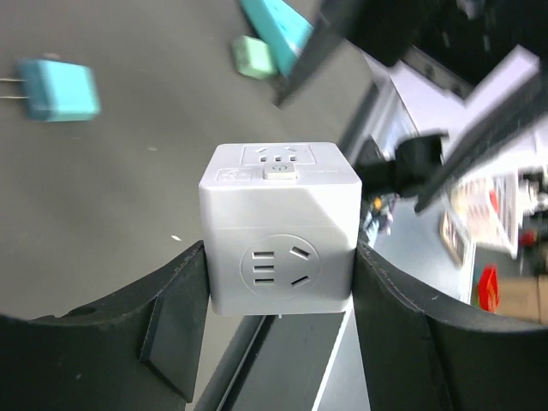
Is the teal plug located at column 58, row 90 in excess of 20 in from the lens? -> No.
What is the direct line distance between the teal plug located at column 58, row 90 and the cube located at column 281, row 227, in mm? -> 230 mm.
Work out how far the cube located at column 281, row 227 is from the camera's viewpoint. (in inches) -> 4.7 in.
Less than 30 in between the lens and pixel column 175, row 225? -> Yes.
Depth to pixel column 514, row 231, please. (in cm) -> 93.9 cm.
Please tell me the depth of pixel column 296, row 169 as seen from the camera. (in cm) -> 12.6 cm.
